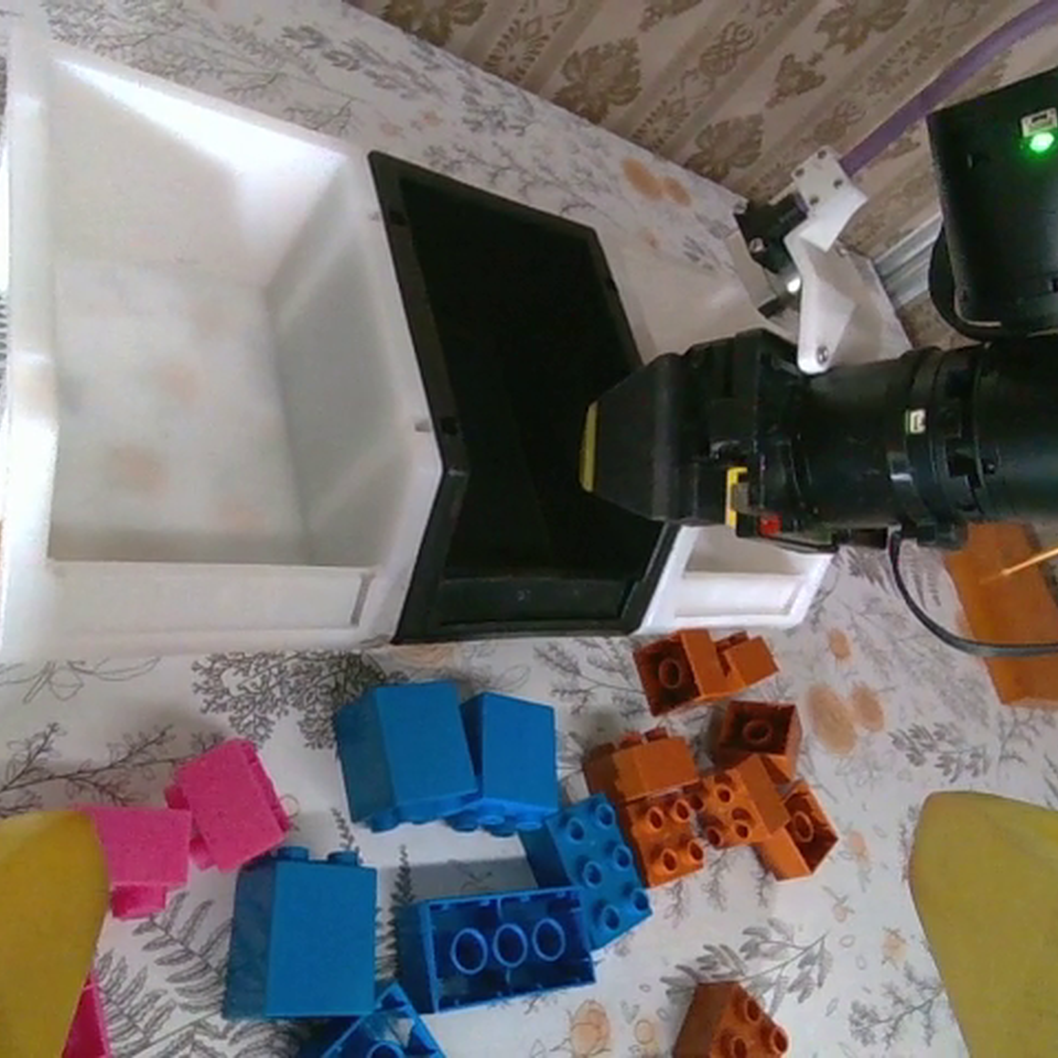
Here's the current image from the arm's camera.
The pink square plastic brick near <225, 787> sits 24 centimeters from the camera.
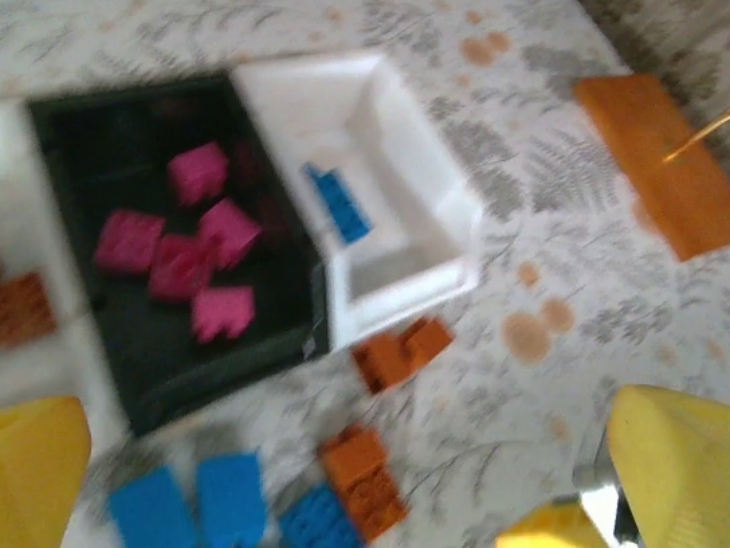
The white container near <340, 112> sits 41 centimeters from the camera.
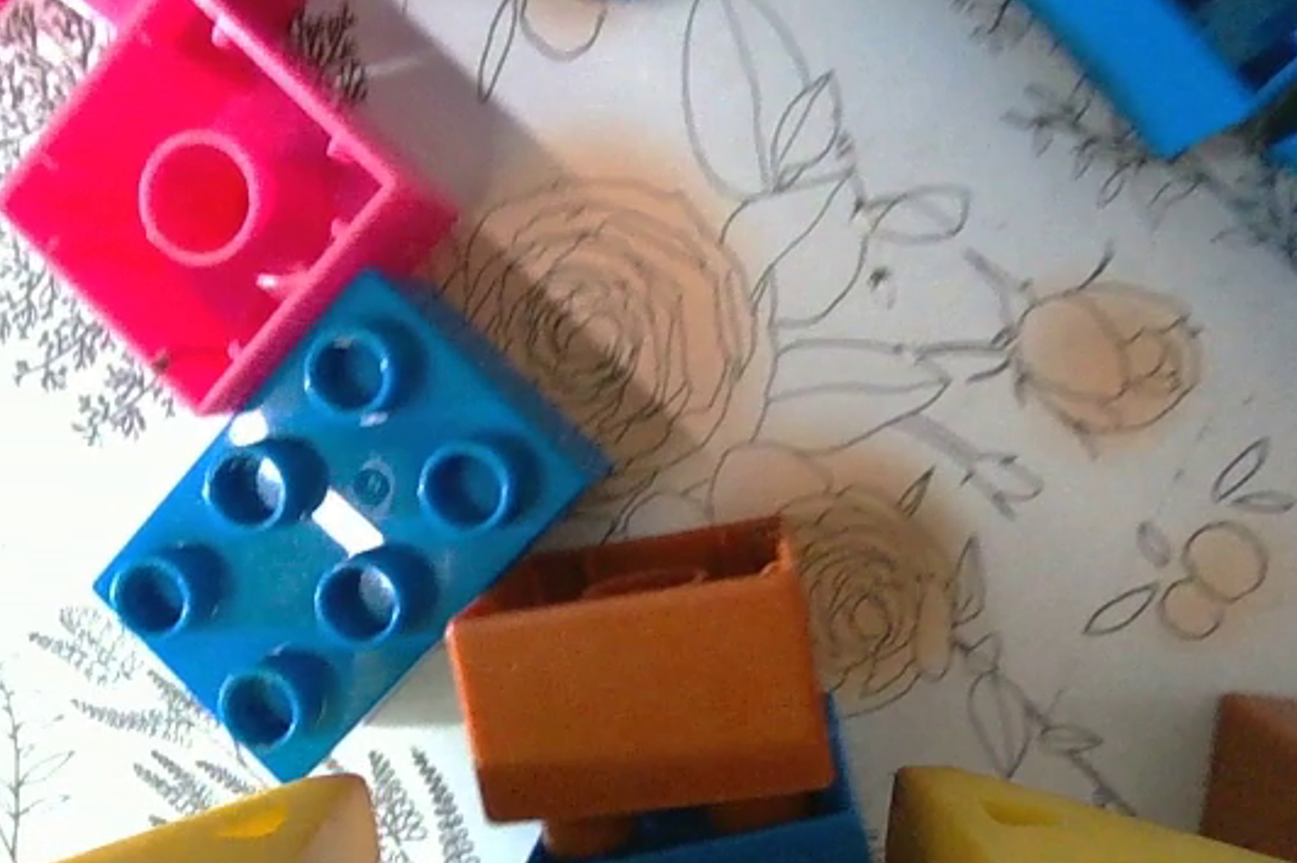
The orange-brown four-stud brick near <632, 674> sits 8 centimeters from the camera.
